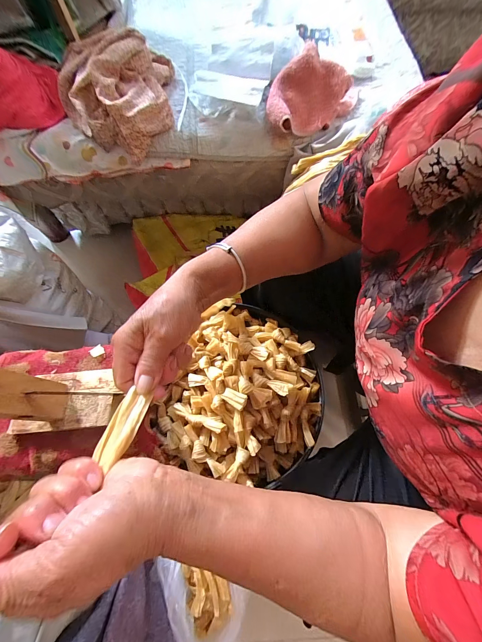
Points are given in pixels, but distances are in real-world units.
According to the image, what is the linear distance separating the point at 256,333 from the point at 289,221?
0.647ft

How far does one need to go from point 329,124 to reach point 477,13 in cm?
119.2

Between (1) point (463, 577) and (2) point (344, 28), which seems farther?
(2) point (344, 28)

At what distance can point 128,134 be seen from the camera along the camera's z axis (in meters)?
0.53

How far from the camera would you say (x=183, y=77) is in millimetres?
604

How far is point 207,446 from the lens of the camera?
0.39 m

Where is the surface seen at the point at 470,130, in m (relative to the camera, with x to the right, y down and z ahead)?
(0.129, -0.107, 0.148)

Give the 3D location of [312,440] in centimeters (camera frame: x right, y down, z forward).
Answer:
(10.3, 17.3, 38.0)

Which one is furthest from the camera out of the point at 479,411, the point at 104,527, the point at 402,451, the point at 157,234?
the point at 157,234

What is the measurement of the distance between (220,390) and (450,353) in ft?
0.88

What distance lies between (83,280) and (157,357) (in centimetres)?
101.1

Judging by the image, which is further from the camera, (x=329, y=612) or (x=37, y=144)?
(x=37, y=144)

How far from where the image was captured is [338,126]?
1.822 feet

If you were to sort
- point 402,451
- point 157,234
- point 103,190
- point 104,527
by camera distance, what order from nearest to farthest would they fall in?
point 104,527, point 402,451, point 103,190, point 157,234

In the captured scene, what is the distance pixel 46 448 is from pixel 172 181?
22.80 inches

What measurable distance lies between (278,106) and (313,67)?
9.5cm

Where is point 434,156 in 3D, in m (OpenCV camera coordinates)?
(0.119, -0.102, 0.162)

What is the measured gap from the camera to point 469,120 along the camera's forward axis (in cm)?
14.9

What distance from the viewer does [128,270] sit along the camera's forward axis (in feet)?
3.70

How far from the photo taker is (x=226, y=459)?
394 millimetres

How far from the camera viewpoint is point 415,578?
0.19 m

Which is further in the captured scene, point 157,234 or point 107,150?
point 157,234

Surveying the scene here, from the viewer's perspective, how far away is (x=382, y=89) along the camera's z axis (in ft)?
1.99
